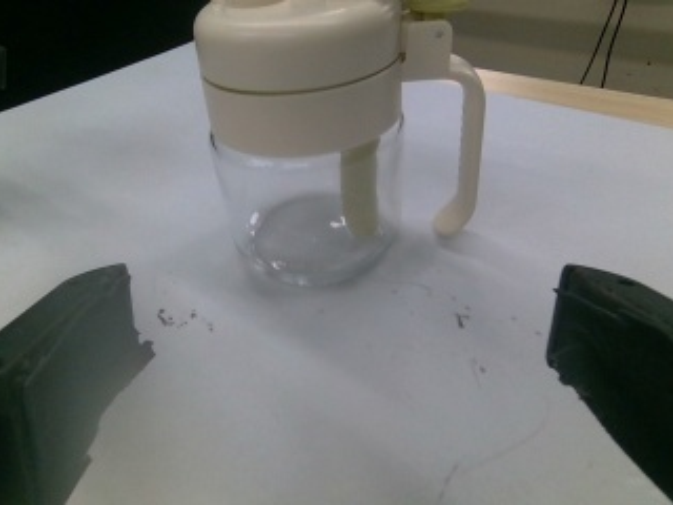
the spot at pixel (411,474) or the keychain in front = not in this picture
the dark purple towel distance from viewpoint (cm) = not in the image
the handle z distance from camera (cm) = 20.2
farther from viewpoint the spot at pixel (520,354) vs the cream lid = spot at pixel (520,354)
